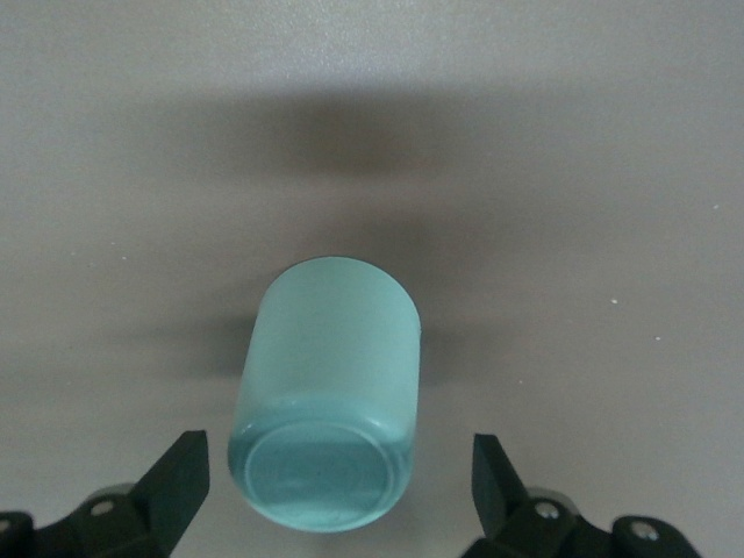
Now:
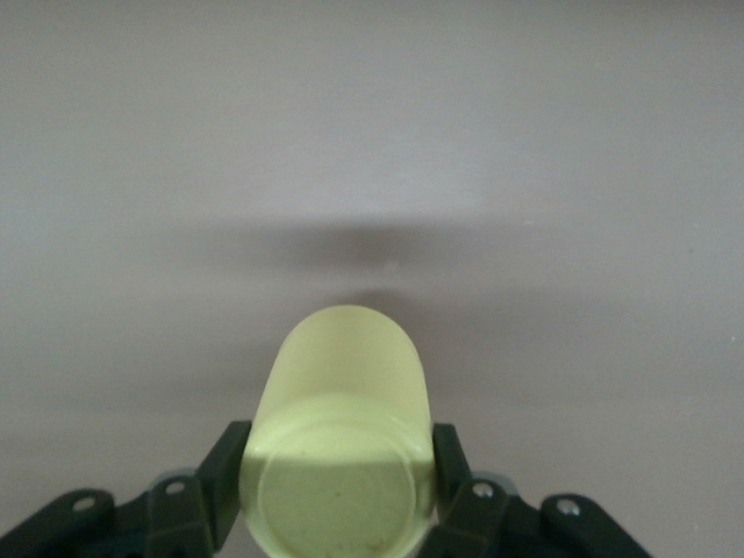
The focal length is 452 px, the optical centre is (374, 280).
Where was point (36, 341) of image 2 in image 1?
out of view
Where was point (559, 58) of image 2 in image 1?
out of view
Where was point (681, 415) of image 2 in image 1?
out of view
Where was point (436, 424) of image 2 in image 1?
on the gripper
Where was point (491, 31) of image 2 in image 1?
out of view
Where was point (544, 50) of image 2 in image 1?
out of view
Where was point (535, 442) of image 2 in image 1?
[541, 73]
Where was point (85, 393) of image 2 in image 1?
out of view
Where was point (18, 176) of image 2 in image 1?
out of view
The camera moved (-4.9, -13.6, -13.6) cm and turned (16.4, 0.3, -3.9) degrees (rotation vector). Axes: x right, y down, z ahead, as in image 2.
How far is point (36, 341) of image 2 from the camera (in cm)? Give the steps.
In image 1: out of view, so can't triangulate
Estimated depth ≈ 30.5 cm
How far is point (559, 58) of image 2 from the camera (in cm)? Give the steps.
In image 1: out of view, so can't triangulate
Estimated depth ≈ 28.0 cm
